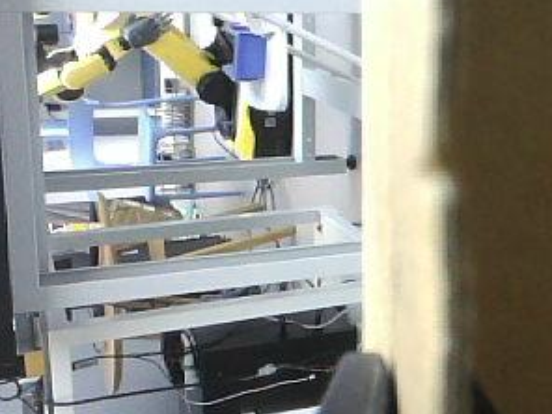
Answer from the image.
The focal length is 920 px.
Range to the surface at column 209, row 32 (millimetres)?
approx. 3020 millimetres
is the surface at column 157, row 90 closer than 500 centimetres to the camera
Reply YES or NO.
YES
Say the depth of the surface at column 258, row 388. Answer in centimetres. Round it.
approx. 289 centimetres
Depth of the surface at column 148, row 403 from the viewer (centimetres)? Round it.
approx. 325 centimetres
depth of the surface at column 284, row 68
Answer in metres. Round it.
approx. 2.42 metres
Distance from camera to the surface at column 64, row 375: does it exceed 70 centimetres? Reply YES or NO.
YES
